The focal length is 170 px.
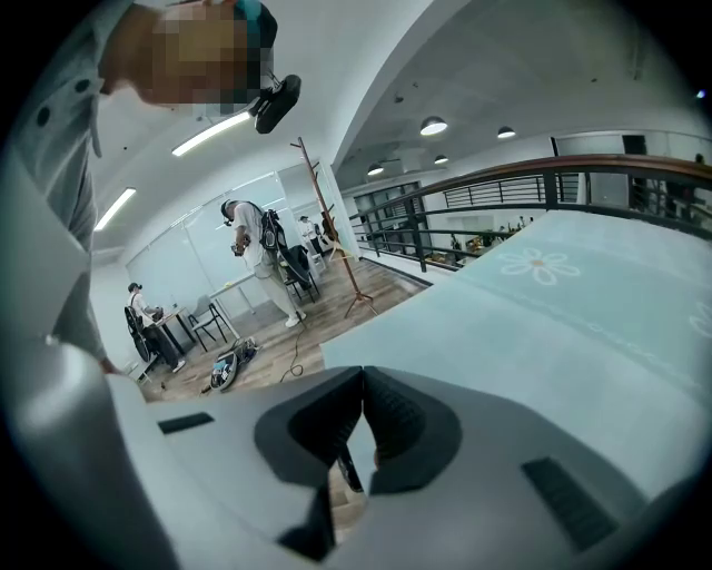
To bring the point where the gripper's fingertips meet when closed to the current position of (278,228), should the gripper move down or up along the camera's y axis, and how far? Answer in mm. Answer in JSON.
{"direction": "up", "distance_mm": 619}

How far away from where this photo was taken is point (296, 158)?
8.591ft

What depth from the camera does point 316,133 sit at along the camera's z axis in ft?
8.33

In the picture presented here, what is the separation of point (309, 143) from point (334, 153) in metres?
0.64

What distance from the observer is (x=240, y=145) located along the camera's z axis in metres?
2.08

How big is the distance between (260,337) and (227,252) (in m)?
1.98

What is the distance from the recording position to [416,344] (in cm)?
20.2

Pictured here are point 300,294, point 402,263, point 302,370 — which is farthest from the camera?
point 300,294

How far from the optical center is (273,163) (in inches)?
98.59

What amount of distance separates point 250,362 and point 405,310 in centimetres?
186.3

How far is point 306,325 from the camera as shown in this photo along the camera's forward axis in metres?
1.80

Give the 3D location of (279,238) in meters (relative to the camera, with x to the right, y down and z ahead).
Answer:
(-0.869, -0.456, 1.624)

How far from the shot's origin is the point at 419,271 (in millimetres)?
1953

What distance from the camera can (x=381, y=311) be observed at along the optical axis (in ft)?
5.33

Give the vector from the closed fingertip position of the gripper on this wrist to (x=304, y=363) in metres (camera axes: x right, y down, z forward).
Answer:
(-0.474, 0.613, 1.152)

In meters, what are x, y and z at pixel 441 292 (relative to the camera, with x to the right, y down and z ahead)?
(0.137, 0.017, 0.279)

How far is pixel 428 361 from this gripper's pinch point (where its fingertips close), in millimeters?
111

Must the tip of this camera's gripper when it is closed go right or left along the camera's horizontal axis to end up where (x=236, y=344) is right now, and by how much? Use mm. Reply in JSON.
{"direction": "left", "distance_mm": 1516}

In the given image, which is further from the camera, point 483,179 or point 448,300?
point 483,179

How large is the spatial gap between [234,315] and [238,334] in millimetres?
1217

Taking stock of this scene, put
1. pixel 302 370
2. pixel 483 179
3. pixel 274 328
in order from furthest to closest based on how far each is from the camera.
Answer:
pixel 274 328
pixel 302 370
pixel 483 179

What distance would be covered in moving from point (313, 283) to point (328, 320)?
105.9 cm

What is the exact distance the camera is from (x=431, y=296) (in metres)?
0.28

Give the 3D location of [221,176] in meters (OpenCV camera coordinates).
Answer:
(-2.554, -1.919, 2.206)

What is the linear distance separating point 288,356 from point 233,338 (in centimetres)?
134.3

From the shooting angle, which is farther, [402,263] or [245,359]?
[402,263]
